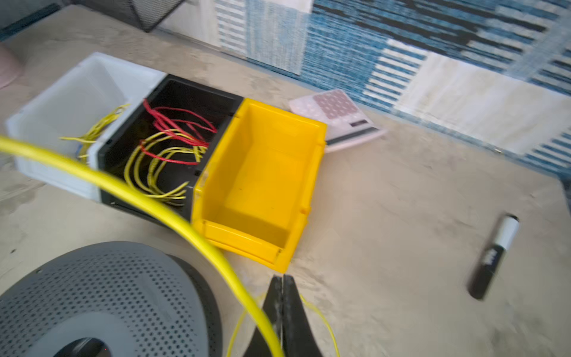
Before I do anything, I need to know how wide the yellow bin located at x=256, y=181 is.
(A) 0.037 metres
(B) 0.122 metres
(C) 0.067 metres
B
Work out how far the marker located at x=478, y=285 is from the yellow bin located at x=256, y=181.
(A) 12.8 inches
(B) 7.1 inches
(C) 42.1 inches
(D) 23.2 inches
A
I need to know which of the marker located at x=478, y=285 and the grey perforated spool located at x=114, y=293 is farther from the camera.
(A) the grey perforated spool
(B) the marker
B
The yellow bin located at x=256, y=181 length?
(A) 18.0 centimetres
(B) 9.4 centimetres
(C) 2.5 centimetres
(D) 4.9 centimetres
A
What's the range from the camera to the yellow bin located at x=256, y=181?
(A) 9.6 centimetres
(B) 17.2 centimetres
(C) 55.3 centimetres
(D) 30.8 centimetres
D
